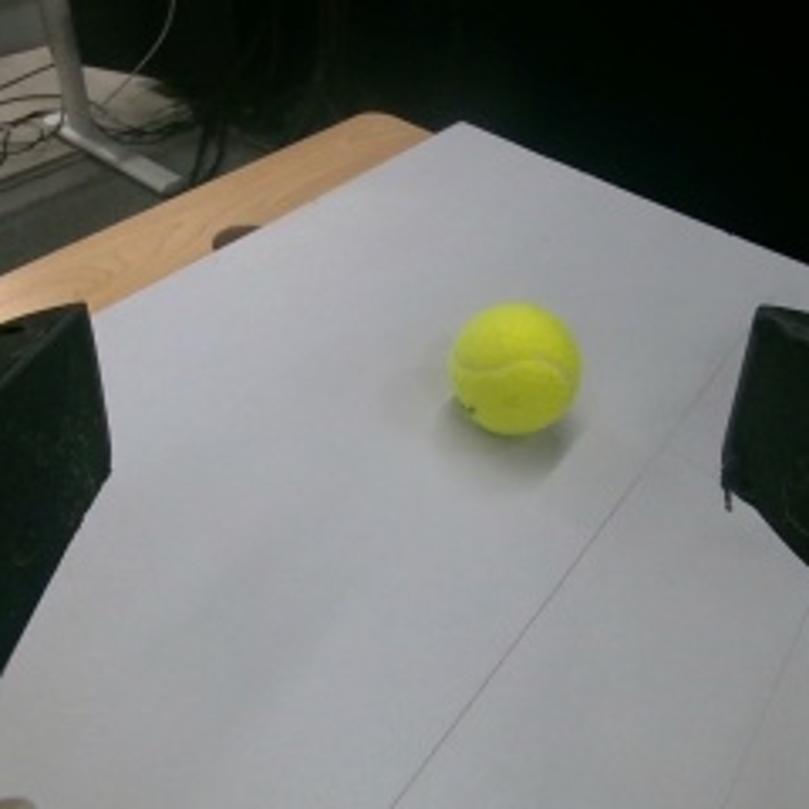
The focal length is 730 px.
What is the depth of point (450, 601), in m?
0.317
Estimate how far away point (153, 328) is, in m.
0.429
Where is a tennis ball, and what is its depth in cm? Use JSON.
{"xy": [517, 369], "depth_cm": 34.8}
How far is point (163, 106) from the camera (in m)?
2.173
